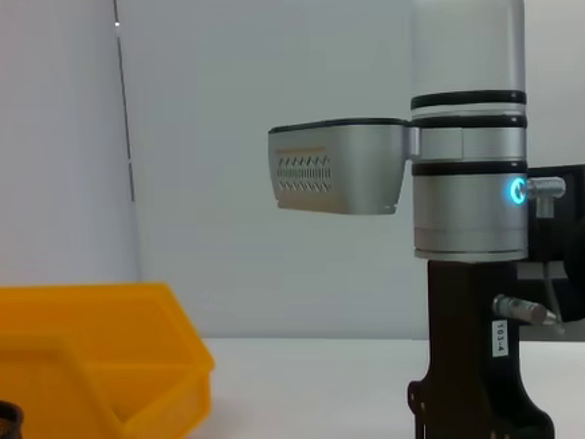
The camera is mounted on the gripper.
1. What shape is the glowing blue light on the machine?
A ring
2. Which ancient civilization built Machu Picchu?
The Inca civilization built Machu Picchu.
3. What distance is the surface at (239, 220) from the camera at? Roughly is fine.
0.89 metres
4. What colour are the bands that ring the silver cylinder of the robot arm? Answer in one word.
Black
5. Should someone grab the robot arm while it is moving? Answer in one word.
No
6. distance camera the yellow bin at (28, 360)
Roughly is fine.
0.48 metres
